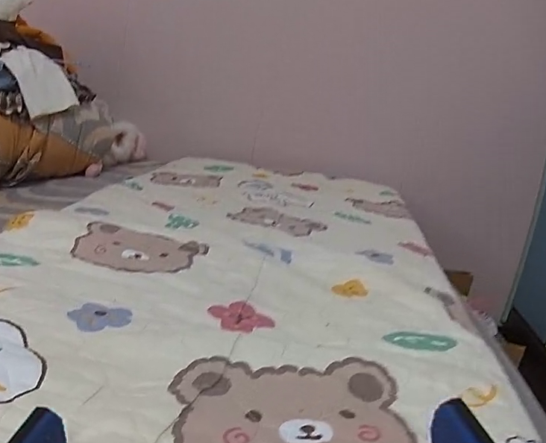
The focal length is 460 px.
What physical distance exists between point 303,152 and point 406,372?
55.17 inches

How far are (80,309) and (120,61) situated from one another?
1.536 m

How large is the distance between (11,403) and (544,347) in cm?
172.6

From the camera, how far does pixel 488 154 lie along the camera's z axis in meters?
1.718

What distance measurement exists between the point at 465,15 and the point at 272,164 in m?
1.012

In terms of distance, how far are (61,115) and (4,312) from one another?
37.78 inches

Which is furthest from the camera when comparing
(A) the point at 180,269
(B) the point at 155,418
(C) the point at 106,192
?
(C) the point at 106,192

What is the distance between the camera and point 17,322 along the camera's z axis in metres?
0.457

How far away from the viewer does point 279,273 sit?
2.386 ft

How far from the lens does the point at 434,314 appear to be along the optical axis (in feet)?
2.107

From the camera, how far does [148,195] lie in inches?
45.79

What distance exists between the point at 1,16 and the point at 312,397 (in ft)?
5.134

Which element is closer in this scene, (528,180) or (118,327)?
(118,327)

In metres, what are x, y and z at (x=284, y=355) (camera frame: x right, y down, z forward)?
(0.013, 0.146, 0.489)

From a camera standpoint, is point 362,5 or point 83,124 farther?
point 362,5

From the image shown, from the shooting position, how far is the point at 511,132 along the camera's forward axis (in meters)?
1.681

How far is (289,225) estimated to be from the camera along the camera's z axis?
1059mm

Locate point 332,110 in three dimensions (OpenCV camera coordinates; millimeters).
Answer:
(233, -437, 1756)

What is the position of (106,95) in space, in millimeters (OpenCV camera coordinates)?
(-695, -550, 1812)

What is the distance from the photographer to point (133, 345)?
0.465 metres

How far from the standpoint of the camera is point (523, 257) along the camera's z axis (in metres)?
1.792

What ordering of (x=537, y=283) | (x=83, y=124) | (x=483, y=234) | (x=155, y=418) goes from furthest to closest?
(x=483, y=234), (x=537, y=283), (x=83, y=124), (x=155, y=418)

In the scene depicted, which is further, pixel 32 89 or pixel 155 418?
pixel 32 89
